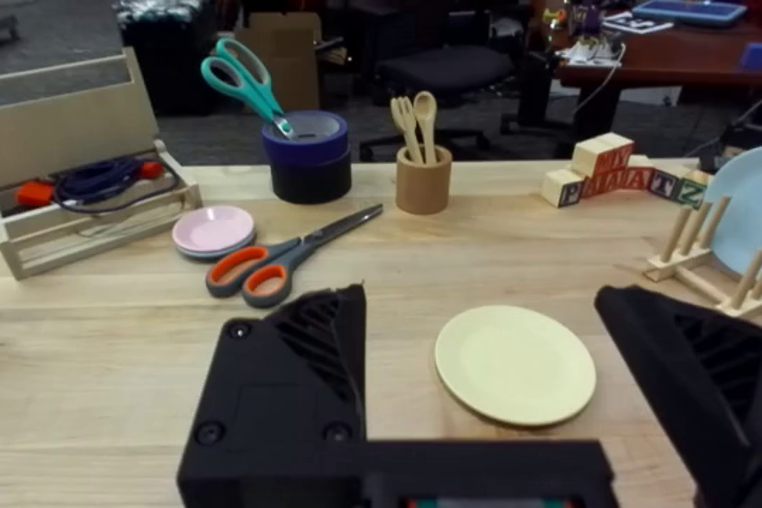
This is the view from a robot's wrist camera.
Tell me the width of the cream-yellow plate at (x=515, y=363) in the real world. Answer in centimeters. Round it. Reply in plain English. To grasp the cream-yellow plate at (x=515, y=363), the gripper must open about 11 cm.
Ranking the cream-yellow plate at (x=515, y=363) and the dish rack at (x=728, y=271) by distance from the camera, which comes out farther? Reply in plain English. Ranking the cream-yellow plate at (x=515, y=363) and the dish rack at (x=728, y=271) by depth, the farther comes out as the dish rack.
